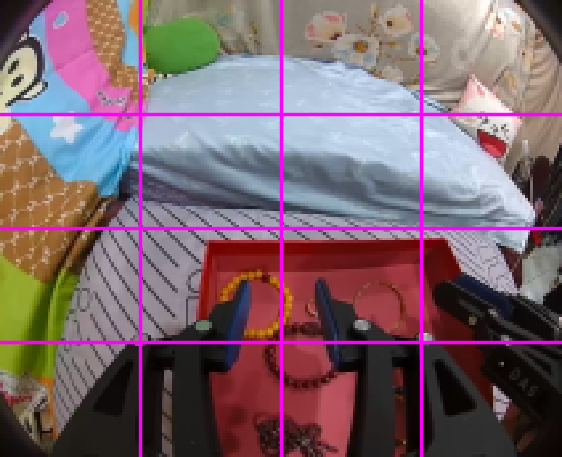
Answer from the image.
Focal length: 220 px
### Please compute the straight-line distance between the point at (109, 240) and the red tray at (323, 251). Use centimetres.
approx. 24.1 cm

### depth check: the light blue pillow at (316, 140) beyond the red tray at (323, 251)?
yes

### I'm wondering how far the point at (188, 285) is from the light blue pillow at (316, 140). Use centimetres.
approx. 25.5 cm

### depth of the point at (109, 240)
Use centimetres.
approx. 19.7 cm

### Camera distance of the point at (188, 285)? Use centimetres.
approx. 18.2 cm

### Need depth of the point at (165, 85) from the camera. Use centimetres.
approx. 45.2 cm

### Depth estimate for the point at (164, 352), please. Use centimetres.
approx. 6.5 cm

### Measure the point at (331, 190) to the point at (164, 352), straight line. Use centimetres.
approx. 30.2 cm

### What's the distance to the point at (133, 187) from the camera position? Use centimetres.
approx. 31.1 cm

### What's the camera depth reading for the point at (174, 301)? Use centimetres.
approx. 17.0 cm

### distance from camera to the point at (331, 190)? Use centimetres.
approx. 32.0 cm

